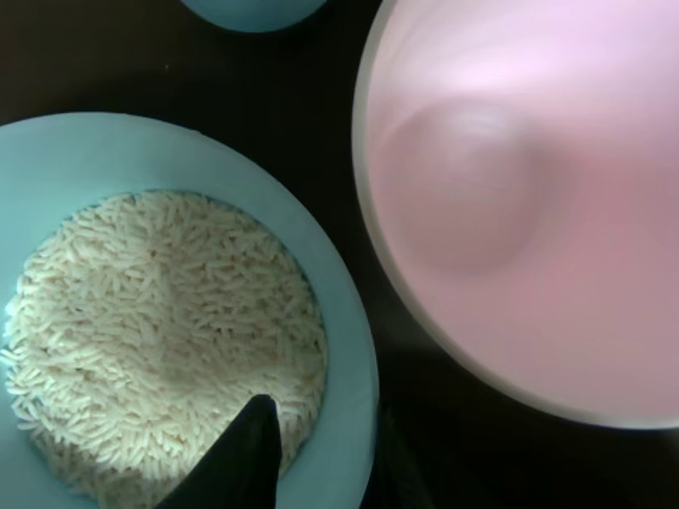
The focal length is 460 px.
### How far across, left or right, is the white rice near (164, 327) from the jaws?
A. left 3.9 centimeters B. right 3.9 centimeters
A. left 3.9 centimeters

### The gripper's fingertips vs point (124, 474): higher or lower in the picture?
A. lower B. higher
B. higher

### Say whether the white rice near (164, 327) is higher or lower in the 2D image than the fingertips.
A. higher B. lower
A. higher

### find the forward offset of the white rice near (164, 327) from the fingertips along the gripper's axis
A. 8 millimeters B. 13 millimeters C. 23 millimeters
C. 23 millimeters

